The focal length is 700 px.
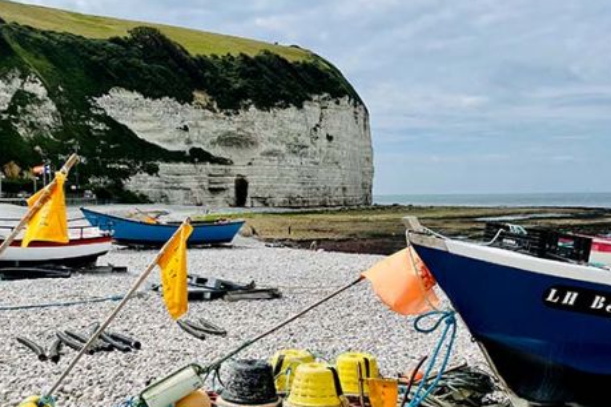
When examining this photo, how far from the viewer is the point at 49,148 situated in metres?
61.0

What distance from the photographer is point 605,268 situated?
6.49 metres

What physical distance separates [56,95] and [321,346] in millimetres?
61102

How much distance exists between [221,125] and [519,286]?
66.4 metres

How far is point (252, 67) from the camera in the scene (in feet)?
262

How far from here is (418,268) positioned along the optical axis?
22.2 ft

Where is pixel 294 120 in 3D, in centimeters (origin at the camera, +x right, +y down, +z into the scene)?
(-109, -896, 7560)

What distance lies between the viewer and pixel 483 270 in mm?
6016

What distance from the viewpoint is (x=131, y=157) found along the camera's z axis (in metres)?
64.7

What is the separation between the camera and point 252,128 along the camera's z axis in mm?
72465

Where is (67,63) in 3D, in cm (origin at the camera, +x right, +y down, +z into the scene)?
(-2356, -1391, 7110)

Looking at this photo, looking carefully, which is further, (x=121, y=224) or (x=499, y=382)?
(x=121, y=224)

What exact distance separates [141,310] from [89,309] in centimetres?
101

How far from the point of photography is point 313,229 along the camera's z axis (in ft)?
150

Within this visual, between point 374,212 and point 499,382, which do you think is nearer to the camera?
point 499,382

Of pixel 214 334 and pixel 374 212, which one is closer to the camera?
pixel 214 334

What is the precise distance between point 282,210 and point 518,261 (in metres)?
61.7

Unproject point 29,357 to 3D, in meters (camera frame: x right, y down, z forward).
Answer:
(-3.76, 2.11, 9.75)

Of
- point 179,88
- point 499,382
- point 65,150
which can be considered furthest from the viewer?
point 179,88

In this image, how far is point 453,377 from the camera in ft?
25.4

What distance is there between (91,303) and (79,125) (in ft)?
178

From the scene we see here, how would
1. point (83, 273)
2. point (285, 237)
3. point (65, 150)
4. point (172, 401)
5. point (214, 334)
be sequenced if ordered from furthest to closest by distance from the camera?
point (65, 150) > point (285, 237) > point (83, 273) > point (214, 334) > point (172, 401)

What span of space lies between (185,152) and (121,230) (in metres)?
41.0
